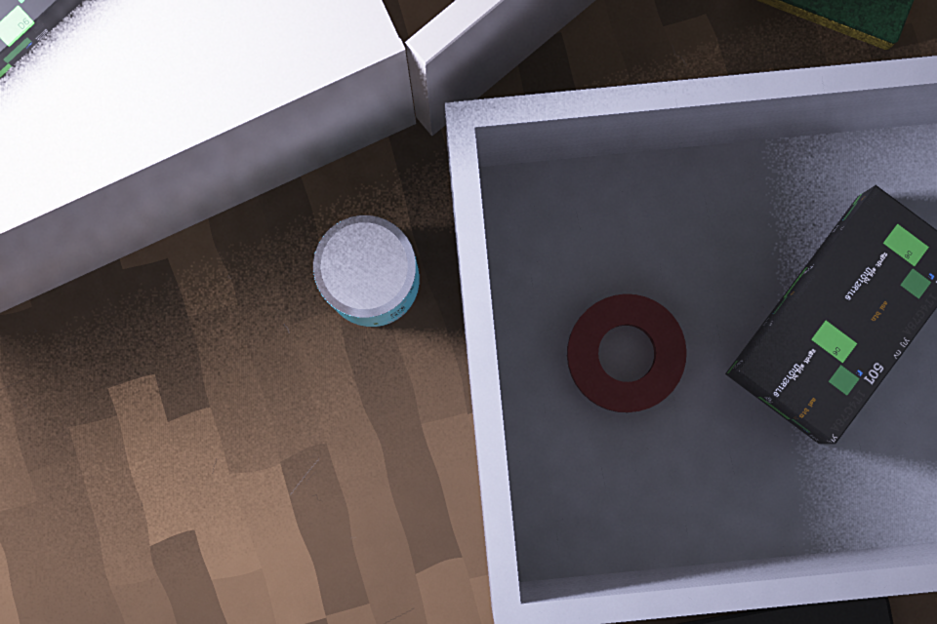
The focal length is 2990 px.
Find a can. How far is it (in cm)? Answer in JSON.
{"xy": [366, 270], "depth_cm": 154.4}
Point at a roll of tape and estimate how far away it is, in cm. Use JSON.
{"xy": [652, 327], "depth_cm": 165.5}
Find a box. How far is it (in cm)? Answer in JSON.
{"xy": [844, 318], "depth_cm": 159.8}
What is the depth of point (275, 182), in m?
1.657
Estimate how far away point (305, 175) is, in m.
1.681
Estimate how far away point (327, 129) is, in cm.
152.4
